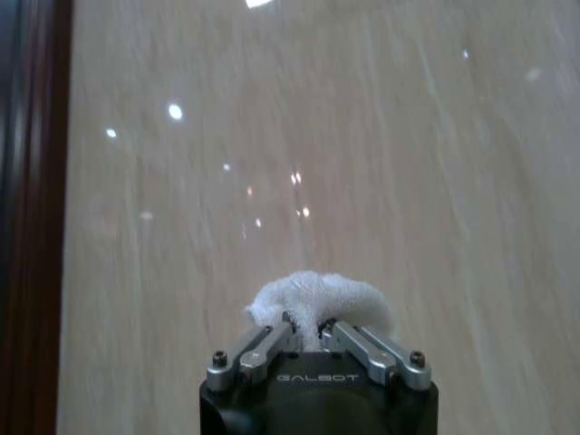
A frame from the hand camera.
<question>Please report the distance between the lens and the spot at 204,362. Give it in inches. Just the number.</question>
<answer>10.2</answer>
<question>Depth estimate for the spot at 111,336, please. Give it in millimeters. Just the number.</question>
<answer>278</answer>
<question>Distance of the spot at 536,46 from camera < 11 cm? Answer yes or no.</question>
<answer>No</answer>
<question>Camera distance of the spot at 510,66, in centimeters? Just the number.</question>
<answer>25.5</answer>
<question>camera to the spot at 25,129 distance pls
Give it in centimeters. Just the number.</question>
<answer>30.9</answer>
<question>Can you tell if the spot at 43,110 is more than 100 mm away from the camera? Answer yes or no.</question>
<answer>Yes</answer>
